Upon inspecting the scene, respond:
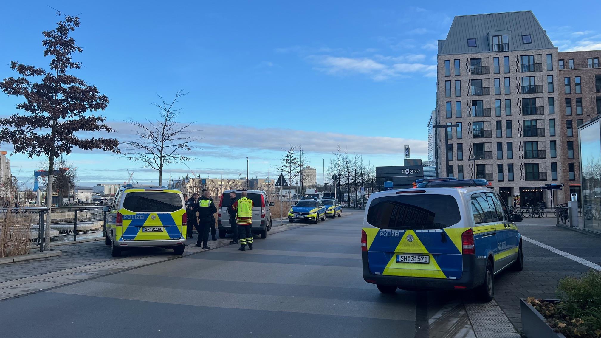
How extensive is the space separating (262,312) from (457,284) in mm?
2796

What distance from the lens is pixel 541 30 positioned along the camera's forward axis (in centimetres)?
5778

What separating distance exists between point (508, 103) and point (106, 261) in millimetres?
57210

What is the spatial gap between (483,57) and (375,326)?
59.0m

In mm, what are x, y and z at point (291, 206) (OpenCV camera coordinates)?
(-727, 2895, 34438)

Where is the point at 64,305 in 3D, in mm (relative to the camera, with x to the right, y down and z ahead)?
(-3547, 2057, 6699)

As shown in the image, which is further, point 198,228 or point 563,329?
point 198,228

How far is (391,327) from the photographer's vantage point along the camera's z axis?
222 inches

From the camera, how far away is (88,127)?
41.5ft

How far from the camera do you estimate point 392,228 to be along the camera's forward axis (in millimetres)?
6930

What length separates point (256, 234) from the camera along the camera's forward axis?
18969 millimetres

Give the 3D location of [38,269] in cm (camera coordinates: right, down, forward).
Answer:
(-578, 222, 980)

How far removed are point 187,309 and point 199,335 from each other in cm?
128

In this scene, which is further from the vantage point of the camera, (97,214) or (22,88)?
(97,214)

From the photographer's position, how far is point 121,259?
1144cm

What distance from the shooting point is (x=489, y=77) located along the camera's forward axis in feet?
188

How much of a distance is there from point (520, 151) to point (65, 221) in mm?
55046

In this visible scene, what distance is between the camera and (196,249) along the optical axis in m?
13.7

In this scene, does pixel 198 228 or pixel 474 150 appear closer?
pixel 198 228

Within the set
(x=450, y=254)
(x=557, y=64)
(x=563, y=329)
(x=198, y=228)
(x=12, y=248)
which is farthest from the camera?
(x=557, y=64)

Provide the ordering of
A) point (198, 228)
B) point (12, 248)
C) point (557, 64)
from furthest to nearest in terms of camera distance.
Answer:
1. point (557, 64)
2. point (198, 228)
3. point (12, 248)

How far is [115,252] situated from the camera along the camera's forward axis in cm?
1175

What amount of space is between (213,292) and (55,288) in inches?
113
